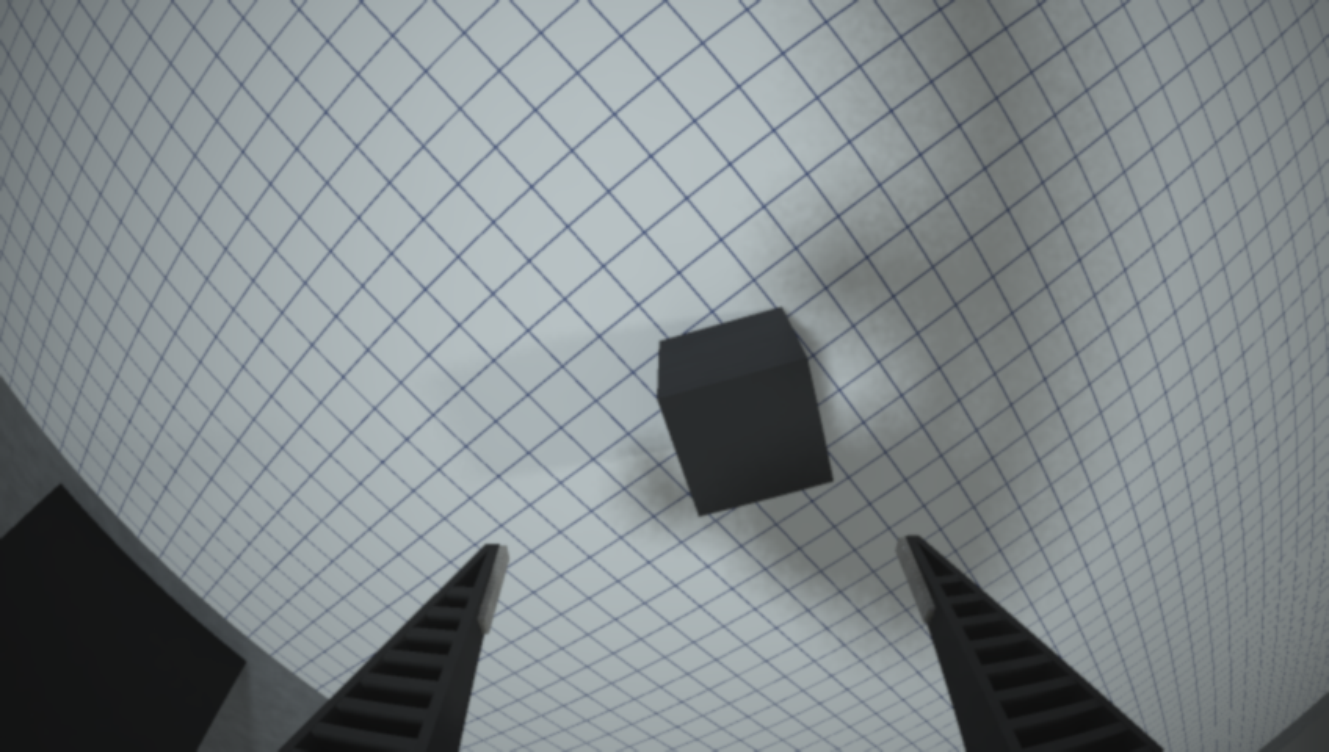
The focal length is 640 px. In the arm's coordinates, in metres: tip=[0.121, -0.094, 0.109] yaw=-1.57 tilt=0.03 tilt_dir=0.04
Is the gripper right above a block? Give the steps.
Block: at (742, 412)
Where the gripper would land: (695, 418)
Offset right in the image ≈ 0.014 m
Offset up in the image ≈ 0.001 m
Image right, in the arm's axes = (cos(yaw), sin(yaw)) = (cos(-1.57), sin(-1.57)) = (0.001, -1.000)
Image up, in the arm's axes = (-sin(yaw), cos(yaw)) = (1.000, 0.001)
Move = offset right × image right + offset up × image up = 0.014 × (0.001, -1.000) + 0.001 × (1.000, 0.001) = (0.001, -0.014) m
Goal = tip + move = (0.121, -0.094) + (0.001, -0.014) = (0.122, -0.108) m
Length of the move = √(0.001² + (-0.014)²) = 0.014 m
Lined up (within 0.02 m)? 0.014 < 0.02, so yes
